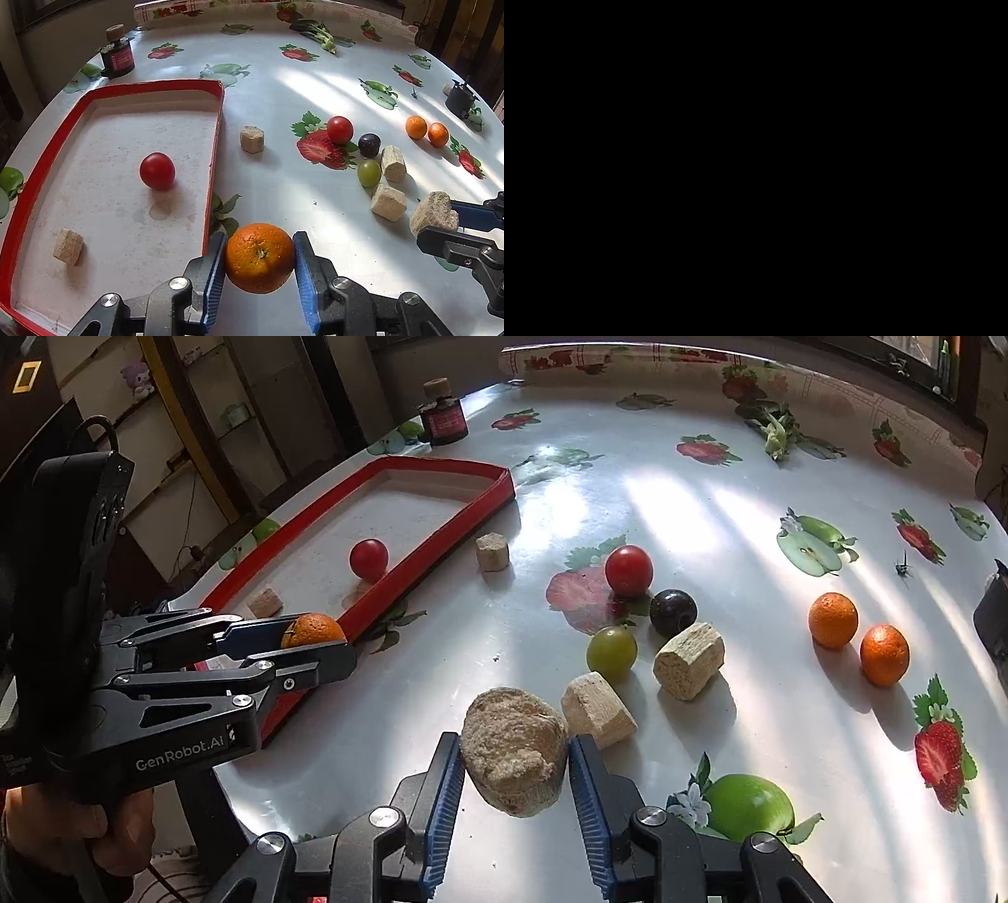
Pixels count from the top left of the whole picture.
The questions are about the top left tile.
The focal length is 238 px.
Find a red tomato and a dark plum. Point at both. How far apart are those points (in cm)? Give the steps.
Red tomato: at (341, 131), depth ≈ 24.4 cm
Dark plum: at (369, 145), depth ≈ 24.1 cm
Difference across the image ≈ 3.6 cm
Depth difference = 24.4 - 24.1 = 0.3 cm
Straight-line distance = sqrt(difference across the image^2 + depth difference^2) = sqrt(3.6^2 + 0.3^2) = 3.6 cm
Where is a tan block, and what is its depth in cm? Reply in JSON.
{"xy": [68, 251], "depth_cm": 13.7}
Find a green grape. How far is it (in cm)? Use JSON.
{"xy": [369, 173], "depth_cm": 21.2}
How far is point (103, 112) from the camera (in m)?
0.273
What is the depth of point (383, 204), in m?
0.191
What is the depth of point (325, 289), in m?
0.077
